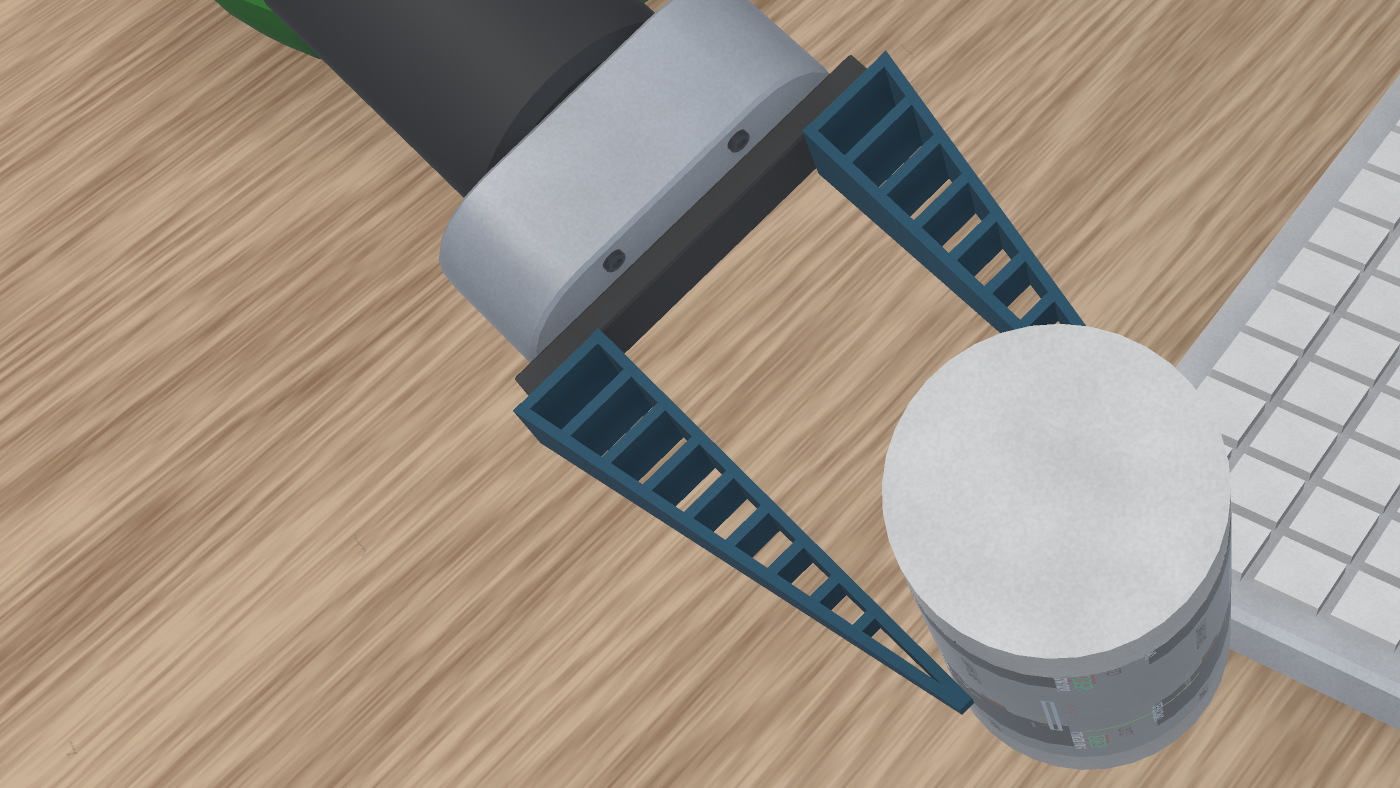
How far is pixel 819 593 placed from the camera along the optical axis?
512 millimetres

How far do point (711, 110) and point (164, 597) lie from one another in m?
0.196

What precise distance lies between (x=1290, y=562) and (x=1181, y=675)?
158mm

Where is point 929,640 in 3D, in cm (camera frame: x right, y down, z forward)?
(5.3, 5.7, 62.8)

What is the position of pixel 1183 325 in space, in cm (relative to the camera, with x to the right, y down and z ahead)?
(12.6, -1.8, 70.3)

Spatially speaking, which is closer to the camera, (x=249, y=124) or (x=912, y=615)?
(x=912, y=615)

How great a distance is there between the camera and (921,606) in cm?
45.0

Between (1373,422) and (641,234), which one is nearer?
(641,234)

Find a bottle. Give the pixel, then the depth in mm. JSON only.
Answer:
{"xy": [1067, 540], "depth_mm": 434}

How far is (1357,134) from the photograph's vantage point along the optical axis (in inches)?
29.07

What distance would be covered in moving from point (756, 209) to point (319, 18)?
0.326 feet

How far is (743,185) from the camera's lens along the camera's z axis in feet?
1.760

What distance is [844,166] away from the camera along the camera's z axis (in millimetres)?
532

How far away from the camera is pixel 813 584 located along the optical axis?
63.9 centimetres

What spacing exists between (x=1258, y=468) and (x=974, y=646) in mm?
225

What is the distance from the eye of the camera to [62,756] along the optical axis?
601mm

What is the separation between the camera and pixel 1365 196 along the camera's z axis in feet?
2.345

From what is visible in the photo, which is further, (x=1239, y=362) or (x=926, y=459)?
(x=1239, y=362)
